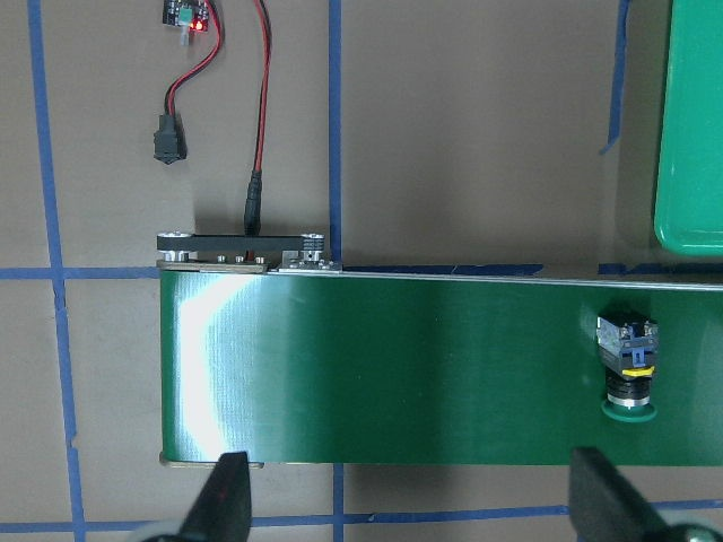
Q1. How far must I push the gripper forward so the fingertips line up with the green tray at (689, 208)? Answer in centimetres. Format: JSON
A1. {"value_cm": 32.2}

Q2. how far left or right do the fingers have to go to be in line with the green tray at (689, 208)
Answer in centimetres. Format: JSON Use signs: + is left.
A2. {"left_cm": -27.7}

